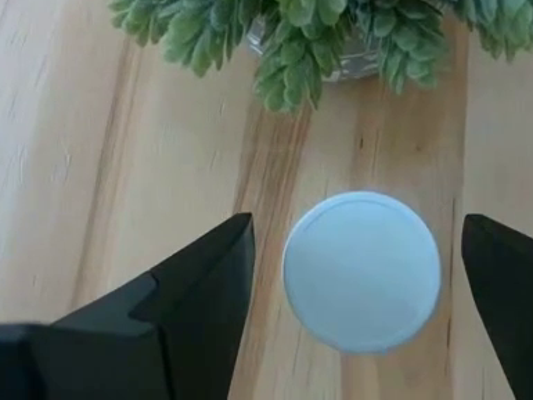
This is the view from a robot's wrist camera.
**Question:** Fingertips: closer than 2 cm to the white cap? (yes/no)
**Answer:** Yes.

